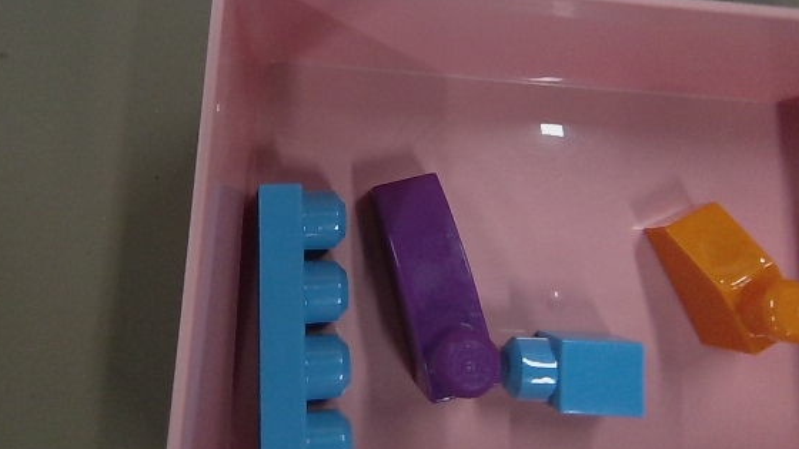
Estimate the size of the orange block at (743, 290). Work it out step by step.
True span ≈ 6.5 cm
Opposite edges: (702, 209), (770, 344)
Span in the image = √((770 - 702)² + (344 - 209)²) = 151 px
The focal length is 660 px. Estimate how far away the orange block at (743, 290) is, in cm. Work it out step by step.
Distance from the camera = focal length × true span / span in the image = 660 × 6.5 / 151 = 28.4 cm
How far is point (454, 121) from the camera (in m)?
0.339
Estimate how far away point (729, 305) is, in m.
0.294
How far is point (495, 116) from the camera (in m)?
0.341
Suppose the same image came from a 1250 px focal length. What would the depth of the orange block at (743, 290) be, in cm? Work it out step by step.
Distance from the camera = focal length × true span / span in the image = 1250 × 6.5 / 151 = 53.8 cm
